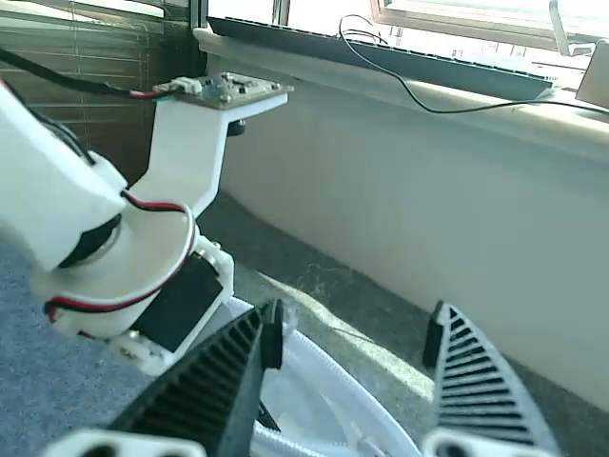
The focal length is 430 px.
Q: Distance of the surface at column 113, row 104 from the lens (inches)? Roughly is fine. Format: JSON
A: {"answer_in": 26}
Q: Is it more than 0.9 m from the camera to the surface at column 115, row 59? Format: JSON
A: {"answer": false}
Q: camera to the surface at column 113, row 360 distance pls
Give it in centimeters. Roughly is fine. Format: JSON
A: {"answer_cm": 41}
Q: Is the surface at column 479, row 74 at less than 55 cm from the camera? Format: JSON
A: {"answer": true}
